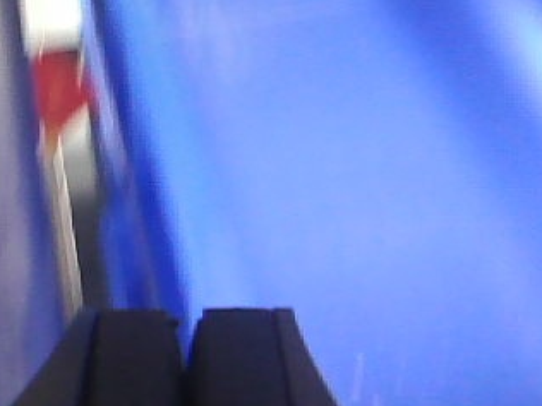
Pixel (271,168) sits 18.8 in from the camera.
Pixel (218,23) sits 21.3 in from the camera.
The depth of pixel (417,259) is 17.7 in.
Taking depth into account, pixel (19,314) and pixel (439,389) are 7.7 in apart.
